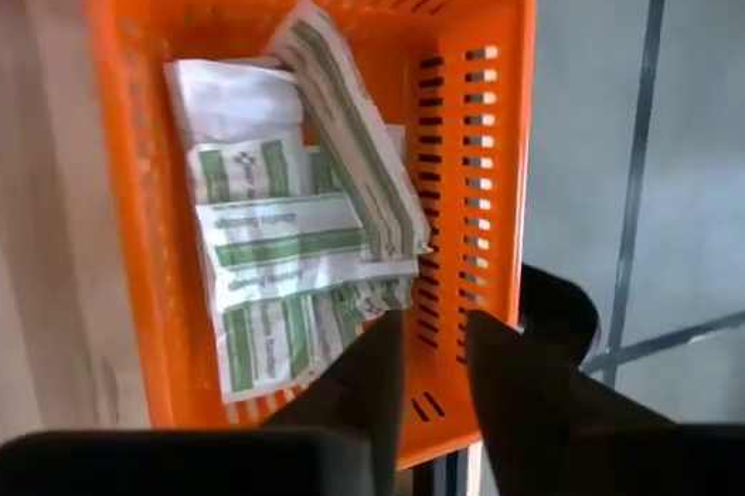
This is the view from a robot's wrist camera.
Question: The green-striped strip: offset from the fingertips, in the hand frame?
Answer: 2.5 cm left, then 3.2 cm up, then 5.9 cm forward

